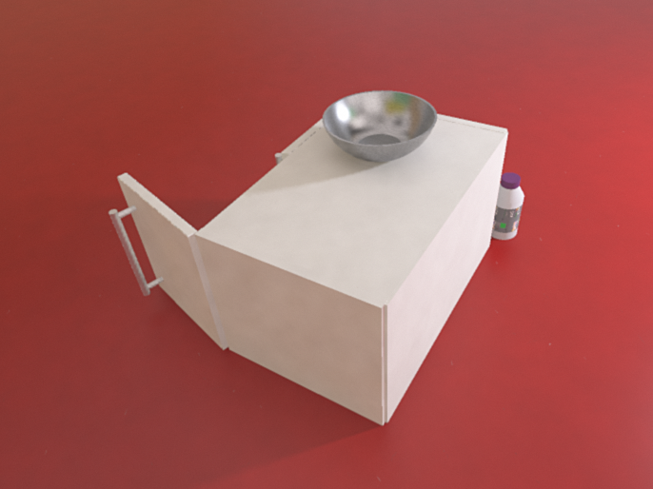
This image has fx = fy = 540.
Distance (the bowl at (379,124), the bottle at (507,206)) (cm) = 26.2
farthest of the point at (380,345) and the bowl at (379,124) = bowl at (379,124)
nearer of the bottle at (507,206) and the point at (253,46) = bottle at (507,206)
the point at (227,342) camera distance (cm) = 78.0
